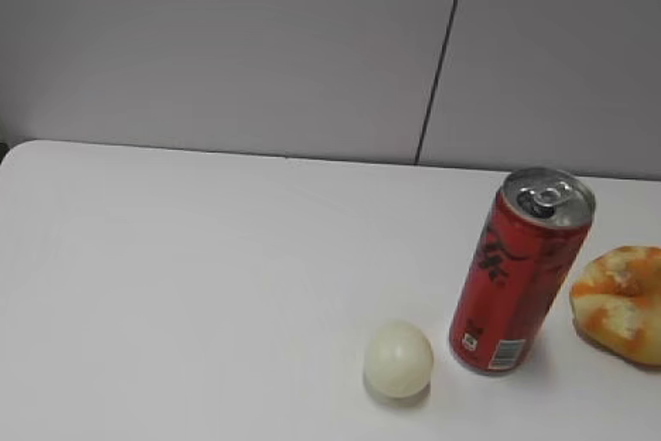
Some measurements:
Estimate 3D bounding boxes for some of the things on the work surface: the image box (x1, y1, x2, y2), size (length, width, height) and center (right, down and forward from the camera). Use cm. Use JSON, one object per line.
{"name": "red soda can", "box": [449, 168, 595, 373], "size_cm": [5.3, 5.1, 13.8], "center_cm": [11.5, 4.3, 46.5]}
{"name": "white egg", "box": [364, 321, 434, 399], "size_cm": [4.1, 4.1, 4.2], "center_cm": [4.3, 9.9, 46.4]}

